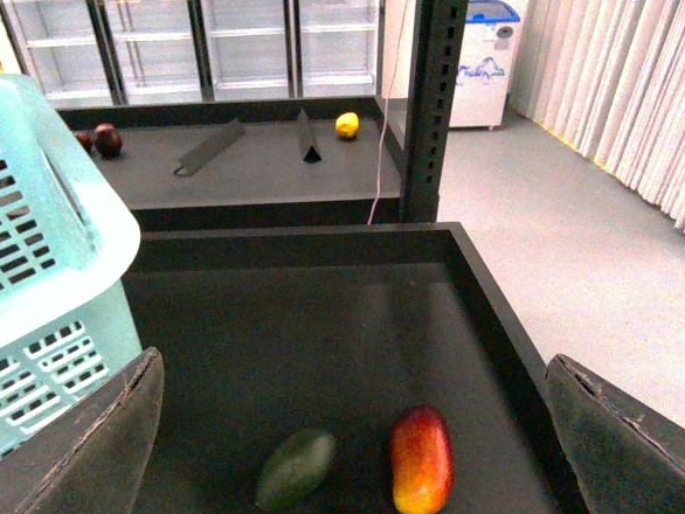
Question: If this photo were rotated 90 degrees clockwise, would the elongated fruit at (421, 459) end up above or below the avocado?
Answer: Below.

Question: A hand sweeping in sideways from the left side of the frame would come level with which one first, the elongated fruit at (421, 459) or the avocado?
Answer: The avocado.

